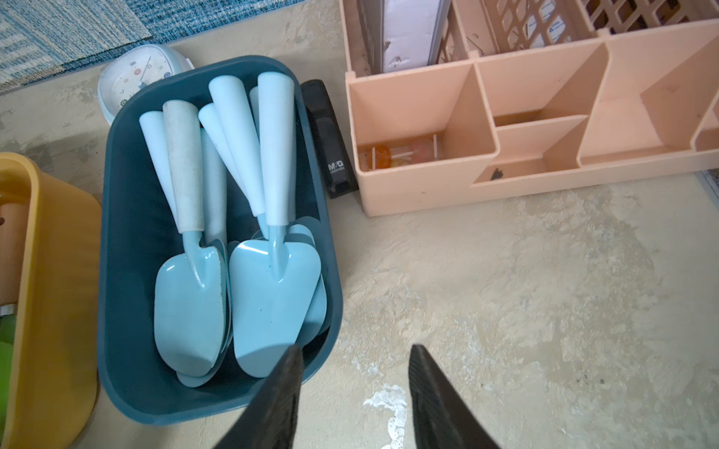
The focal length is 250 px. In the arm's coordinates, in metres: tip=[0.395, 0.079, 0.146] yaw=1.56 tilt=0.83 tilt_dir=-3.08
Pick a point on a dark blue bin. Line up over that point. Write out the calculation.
Dark blue bin: pixel (140, 237)
Spot straight below the gripper: (367, 343)
Gap right in the image ≈ -0.187 m
Gap up in the image ≈ 0.075 m
Image right, in the arm's axes = (cos(yaw), sin(yaw)) = (cos(1.56), sin(1.56)) = (0.011, 1.000)
Image up, in the arm's axes = (-sin(yaw), cos(yaw)) = (-1.000, 0.011)
Move = gap right × image right + gap up × image up = -0.187 × (0.011, 1.000) + 0.075 × (-1.000, 0.011) = (-0.077, -0.186) m
New position = tip + move = (0.395, 0.079) + (-0.077, -0.186) = (0.318, -0.107) m
Distance to move = √((-0.077)² + (-0.186)²) = 0.201 m
Lined up already (within 0.02 m)? 0.201 ≥ 0.02, so no
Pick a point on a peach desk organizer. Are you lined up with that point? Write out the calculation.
Peach desk organizer: pixel (522, 94)
Spot straight below the gripper: (367, 343)
Gap right in the image ≈ 0.123 m
Gap up in the image ≈ 0.171 m
Image right, in the arm's axes = (cos(yaw), sin(yaw)) = (cos(1.56), sin(1.56)) = (0.011, 1.000)
Image up, in the arm's axes = (-sin(yaw), cos(yaw)) = (-1.000, 0.011)
Move = gap right × image right + gap up × image up = 0.123 × (0.011, 1.000) + 0.171 × (-1.000, 0.011) = (-0.170, 0.125) m
New position = tip + move = (0.395, 0.079) + (-0.170, 0.125) = (0.225, 0.204) m
Distance to move = √((-0.170)² + 0.125²) = 0.211 m
Lined up (within 0.02 m)? 0.211 ≥ 0.02, so no
